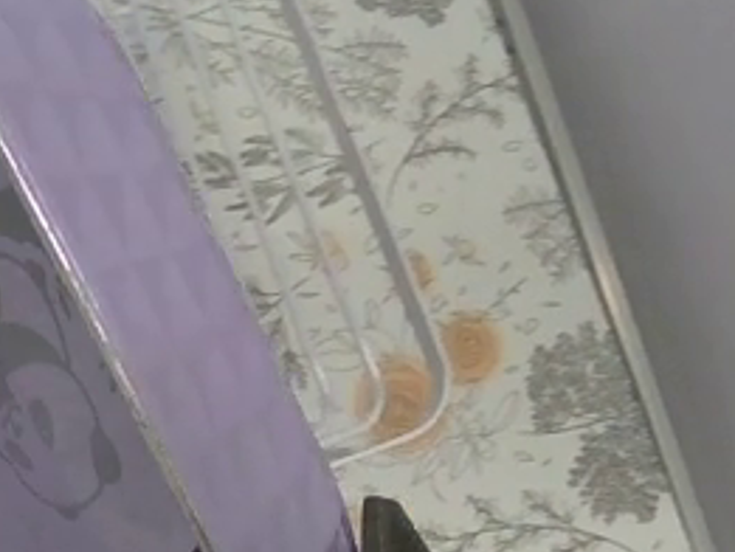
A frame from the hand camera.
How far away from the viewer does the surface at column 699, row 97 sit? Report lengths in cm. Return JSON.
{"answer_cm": 47.9}

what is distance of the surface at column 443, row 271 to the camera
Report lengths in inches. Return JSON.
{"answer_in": 18.5}

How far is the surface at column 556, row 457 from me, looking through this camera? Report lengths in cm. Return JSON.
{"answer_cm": 46.9}

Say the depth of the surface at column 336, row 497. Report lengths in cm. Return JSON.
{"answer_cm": 12.4}

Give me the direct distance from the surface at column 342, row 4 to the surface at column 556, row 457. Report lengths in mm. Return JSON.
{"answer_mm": 213}

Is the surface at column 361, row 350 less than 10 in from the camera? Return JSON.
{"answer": false}

